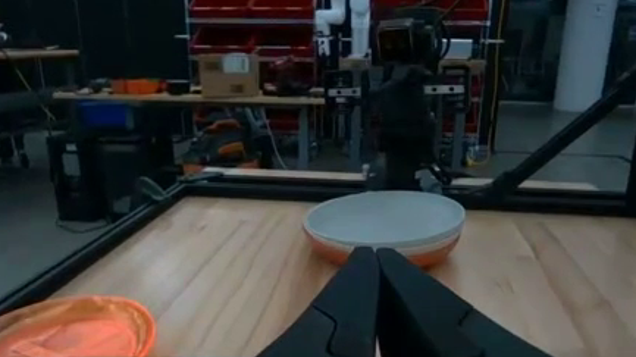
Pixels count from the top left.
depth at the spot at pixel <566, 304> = 0.47 m.
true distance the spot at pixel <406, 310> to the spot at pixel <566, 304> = 0.47 m.
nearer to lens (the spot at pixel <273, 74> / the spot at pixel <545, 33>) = The spot at pixel <273, 74>.
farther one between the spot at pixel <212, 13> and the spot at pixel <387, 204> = The spot at pixel <212, 13>.
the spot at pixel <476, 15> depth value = 3.99 m.
